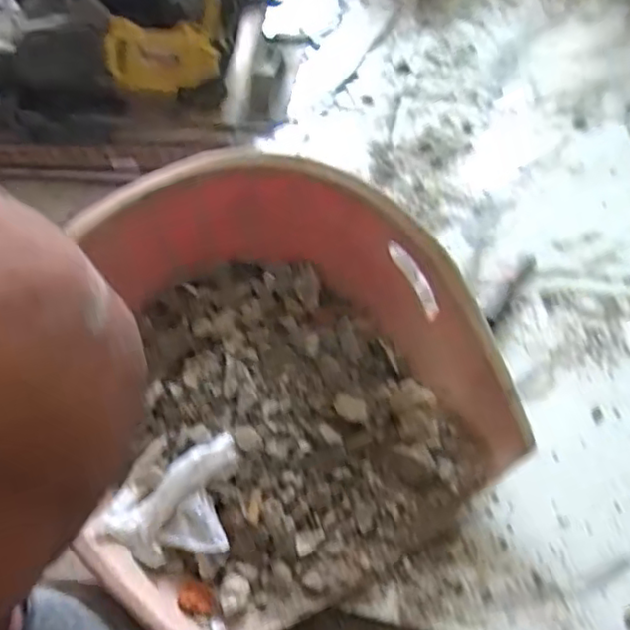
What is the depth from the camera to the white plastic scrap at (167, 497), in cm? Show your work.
Edge pixels: (95, 535), (239, 452)
True span across the line of sight ≈ 14.4 cm
Apparent span = √((239 − 95)² + (535 − 452)²) = 166 px
Focal length ≈ 640 px
Distance = focal length × true span ÷ apparent span = 640 × 14.4 ÷ 166 = 55.5 cm
